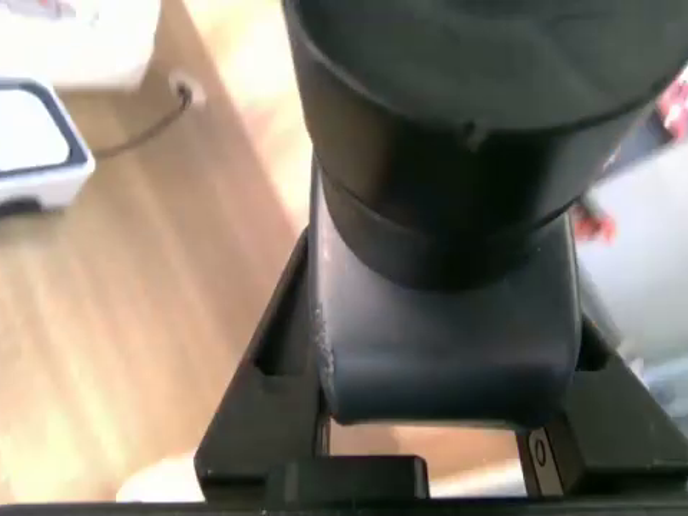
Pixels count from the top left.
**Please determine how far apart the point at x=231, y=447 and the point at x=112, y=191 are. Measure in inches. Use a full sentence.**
As the crow flies, the point at x=231, y=447 to the point at x=112, y=191 is 19.2 inches.

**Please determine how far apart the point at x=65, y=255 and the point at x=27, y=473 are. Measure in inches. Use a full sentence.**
As the crow flies, the point at x=65, y=255 to the point at x=27, y=473 is 7.1 inches.

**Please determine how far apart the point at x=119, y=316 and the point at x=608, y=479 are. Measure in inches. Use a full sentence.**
As the crow flies, the point at x=119, y=316 to the point at x=608, y=479 is 17.6 inches.

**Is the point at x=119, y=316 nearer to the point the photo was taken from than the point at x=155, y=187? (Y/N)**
Y.

